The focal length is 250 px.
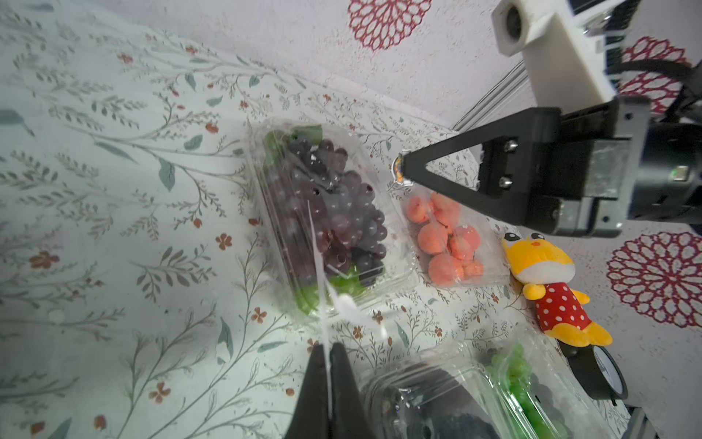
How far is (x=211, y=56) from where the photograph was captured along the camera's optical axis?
370 millimetres

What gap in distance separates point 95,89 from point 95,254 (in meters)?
0.180

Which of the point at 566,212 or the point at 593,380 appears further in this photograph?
the point at 593,380

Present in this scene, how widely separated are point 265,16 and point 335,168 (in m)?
0.311

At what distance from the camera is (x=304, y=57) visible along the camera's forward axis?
471 millimetres

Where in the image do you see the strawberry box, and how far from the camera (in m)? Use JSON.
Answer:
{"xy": [448, 240], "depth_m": 0.377}

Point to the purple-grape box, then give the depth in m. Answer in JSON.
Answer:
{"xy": [326, 217], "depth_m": 0.234}

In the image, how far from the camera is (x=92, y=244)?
0.654 ft

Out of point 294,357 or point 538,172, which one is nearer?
point 538,172

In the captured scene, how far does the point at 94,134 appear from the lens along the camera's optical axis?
239mm

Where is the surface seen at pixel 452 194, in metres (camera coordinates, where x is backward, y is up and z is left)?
(-0.167, 0.014, -0.081)

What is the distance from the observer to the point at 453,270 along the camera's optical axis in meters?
0.343

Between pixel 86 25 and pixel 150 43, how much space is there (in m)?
0.062

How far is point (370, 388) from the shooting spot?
7.3 centimetres

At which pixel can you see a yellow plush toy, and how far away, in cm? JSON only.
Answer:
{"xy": [547, 281], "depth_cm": 44.7}

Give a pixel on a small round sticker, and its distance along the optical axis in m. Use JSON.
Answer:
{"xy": [397, 171], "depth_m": 0.176}

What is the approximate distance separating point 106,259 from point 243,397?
153mm

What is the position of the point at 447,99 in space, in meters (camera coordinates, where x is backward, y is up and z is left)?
(-0.681, 0.306, -0.315)

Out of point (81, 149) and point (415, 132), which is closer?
point (81, 149)

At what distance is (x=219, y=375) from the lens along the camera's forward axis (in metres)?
0.199

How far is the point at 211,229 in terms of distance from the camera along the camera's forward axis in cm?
25.0
